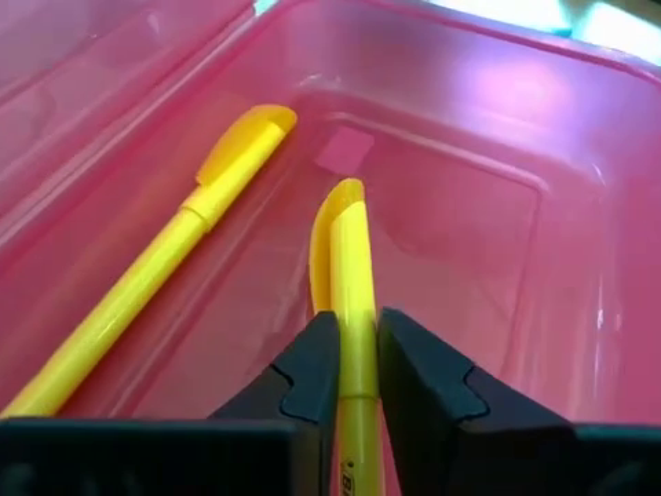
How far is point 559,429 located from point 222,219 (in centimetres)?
12.3

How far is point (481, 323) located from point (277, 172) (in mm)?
90

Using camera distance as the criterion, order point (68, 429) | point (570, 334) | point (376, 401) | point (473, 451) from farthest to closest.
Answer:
point (570, 334)
point (376, 401)
point (473, 451)
point (68, 429)

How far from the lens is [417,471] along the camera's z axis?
0.077m

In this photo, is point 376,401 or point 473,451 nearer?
point 473,451

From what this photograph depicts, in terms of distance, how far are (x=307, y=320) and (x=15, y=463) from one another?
0.346ft

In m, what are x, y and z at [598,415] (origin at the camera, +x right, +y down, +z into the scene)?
(0.088, 0.055, 0.152)

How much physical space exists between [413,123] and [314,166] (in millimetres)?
52

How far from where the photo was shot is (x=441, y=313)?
0.153m

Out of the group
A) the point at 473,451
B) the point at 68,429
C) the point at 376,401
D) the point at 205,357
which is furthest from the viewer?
the point at 205,357

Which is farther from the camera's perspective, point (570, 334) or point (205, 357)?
point (570, 334)

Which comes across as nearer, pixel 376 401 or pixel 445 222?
pixel 376 401

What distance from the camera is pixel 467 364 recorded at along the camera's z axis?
0.077 m

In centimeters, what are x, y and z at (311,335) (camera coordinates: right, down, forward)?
(-0.4, 1.7, 8.7)

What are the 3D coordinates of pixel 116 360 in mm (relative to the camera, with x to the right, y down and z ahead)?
(-58, 30, 115)

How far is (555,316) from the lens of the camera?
0.547 feet

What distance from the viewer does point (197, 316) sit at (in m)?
0.128

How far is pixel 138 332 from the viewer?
0.121m

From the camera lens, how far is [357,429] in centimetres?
8.4

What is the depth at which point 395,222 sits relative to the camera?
0.168 m

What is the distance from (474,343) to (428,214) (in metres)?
0.052

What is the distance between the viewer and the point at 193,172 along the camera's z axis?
154mm
